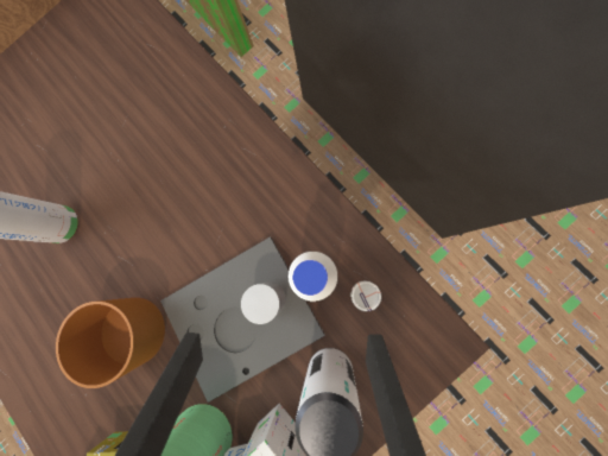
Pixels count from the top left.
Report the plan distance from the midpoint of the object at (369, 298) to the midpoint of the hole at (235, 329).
Approximately 7 inches
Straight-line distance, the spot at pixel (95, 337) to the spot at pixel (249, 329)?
Approximately 8 inches
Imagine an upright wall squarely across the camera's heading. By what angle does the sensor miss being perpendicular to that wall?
Approximately 9°
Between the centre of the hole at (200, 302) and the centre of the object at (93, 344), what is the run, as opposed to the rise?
Approximately 4 inches
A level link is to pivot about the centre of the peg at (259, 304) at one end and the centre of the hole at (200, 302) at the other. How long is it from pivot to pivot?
Approximately 3 inches
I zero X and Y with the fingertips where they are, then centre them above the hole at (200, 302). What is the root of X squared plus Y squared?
Approximately 6 inches
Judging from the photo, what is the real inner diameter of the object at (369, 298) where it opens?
Approximately 1 inch
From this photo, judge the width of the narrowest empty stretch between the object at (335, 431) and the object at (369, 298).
Approximately 2 inches
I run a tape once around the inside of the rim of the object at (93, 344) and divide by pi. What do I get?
Approximately 3 inches
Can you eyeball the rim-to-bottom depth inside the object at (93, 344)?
Approximately 2 inches
